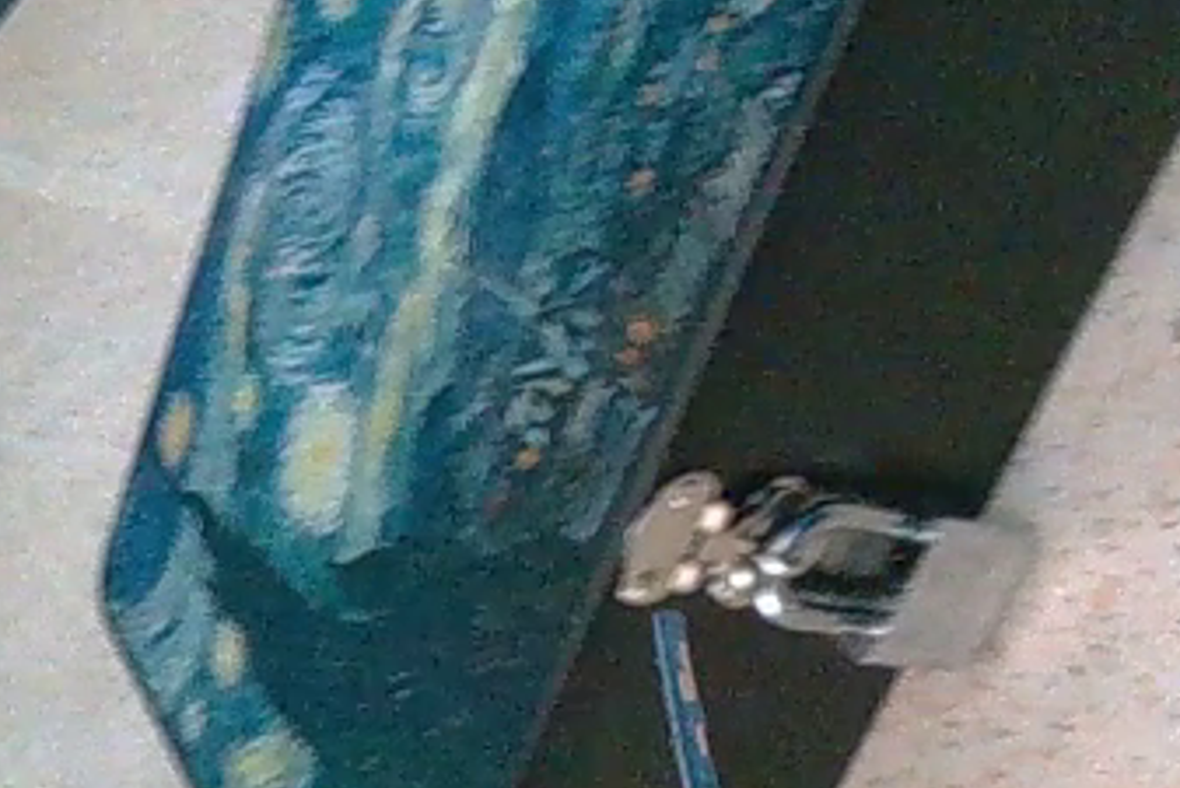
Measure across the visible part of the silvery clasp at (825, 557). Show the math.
Actual size ≈ 2.5 cm
Edges: (812, 634), (836, 496)
Size in pixels = √((836 − 812)² + (634 − 496)²) = 140 px
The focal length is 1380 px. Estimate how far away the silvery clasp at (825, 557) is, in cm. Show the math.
Depth = focal length × actual size / size in pixels = 1380 × 2.5 / 140 = 24.6 cm
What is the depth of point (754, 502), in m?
0.216
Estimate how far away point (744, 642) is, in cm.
22.7
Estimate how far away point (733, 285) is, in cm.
19.4
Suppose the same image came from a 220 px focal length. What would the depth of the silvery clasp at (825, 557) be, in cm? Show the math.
Depth = focal length × actual size / size in pixels = 220 × 2.5 / 140 = 3.9 cm
